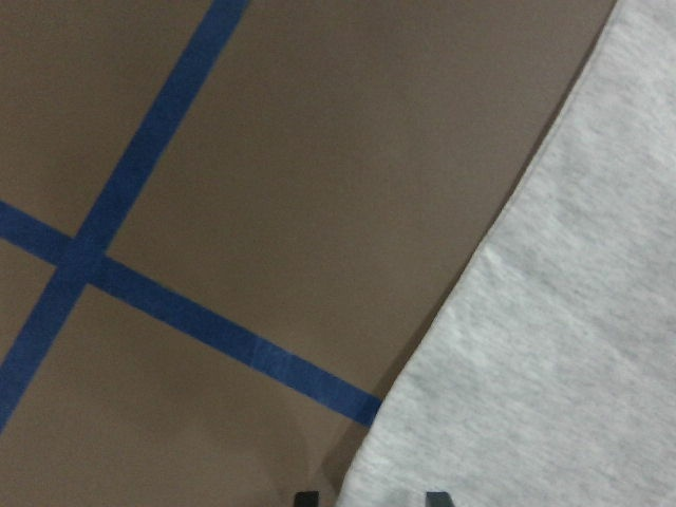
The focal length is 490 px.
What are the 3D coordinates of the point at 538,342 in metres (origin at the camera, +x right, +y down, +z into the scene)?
(0.069, 0.030, 0.170)

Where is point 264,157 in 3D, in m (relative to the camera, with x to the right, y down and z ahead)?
(-0.024, -0.032, 0.158)

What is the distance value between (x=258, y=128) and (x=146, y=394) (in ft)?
0.301

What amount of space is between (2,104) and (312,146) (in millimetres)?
95

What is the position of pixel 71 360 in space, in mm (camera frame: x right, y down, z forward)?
(-83, 32, 152)

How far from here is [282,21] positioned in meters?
0.158

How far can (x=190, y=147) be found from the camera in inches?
6.12

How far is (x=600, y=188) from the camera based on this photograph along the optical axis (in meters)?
0.172

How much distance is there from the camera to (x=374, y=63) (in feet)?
0.531

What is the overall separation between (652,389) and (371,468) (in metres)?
0.105

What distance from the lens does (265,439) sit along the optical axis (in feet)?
0.525

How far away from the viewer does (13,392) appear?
15.1 centimetres

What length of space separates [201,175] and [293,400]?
79 mm

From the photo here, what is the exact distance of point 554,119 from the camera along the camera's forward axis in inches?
6.68

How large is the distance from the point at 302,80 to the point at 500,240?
0.278 ft

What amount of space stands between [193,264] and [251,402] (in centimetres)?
4.8

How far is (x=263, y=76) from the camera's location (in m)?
0.158

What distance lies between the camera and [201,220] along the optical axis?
0.512 ft
